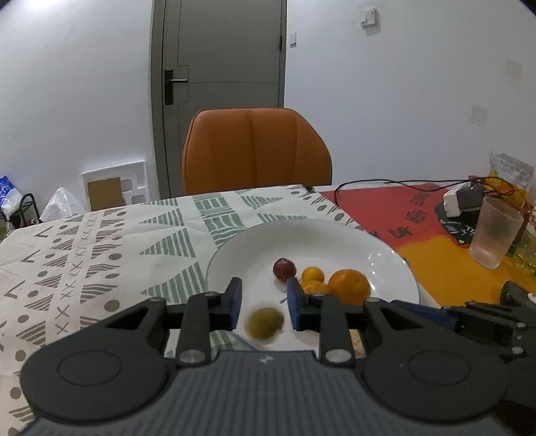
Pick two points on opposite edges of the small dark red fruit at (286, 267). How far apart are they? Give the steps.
Physical span ≈ 2.2 cm
Edge pixels: (275, 275), (293, 263)
Apparent span = √((293 − 275)² + (275 − 263)²) = 22 px
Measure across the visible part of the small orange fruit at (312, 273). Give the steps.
Physical span ≈ 2.3 cm
Edge pixels: (302, 273), (324, 274)
Apparent span = √((324 − 302)² + (274 − 273)²) = 22 px
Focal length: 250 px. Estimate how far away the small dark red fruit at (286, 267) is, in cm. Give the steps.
Distance from the camera = focal length × physical span ÷ apparent span = 250 × 2.2 ÷ 22 = 25.0 cm
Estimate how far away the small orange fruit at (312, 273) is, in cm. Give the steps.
Distance from the camera = focal length × physical span ÷ apparent span = 250 × 2.3 ÷ 22 = 26.1 cm
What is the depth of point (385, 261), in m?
0.254
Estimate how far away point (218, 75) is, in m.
1.362
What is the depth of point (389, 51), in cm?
70.1
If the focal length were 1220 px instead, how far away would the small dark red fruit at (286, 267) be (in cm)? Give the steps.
Distance from the camera = focal length × physical span ÷ apparent span = 1220 × 2.2 ÷ 22 = 122.0 cm
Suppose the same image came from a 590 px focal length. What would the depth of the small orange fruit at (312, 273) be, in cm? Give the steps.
Distance from the camera = focal length × physical span ÷ apparent span = 590 × 2.3 ÷ 22 = 61.7 cm
